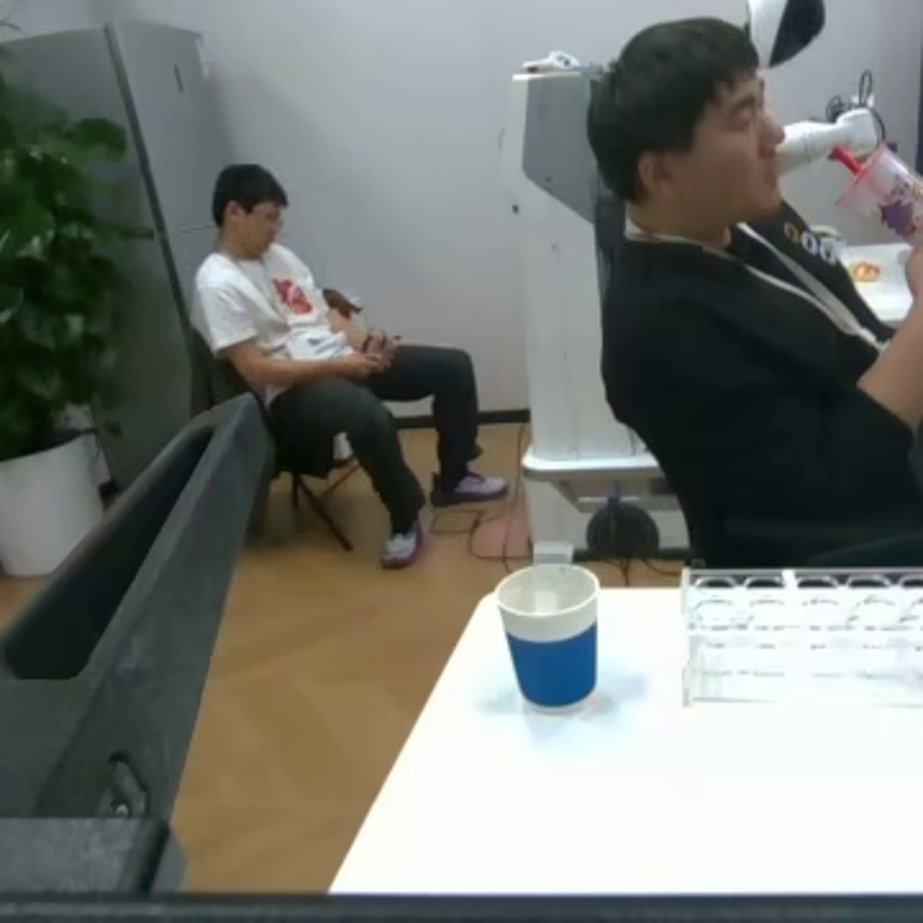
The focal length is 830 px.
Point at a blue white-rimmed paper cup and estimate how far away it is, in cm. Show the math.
Pixel: (547, 593)
Edge pixels: (547, 565), (547, 706)
Span in pixels = 706 - 565 = 141 px
Real span ~ 10.5 cm
Distance from the camera = focal length * real span / span in pixels = 830 * 10.5 / 141 = 61.8 cm
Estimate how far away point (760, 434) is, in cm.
96.3
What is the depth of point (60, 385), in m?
2.54
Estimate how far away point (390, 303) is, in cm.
362.3
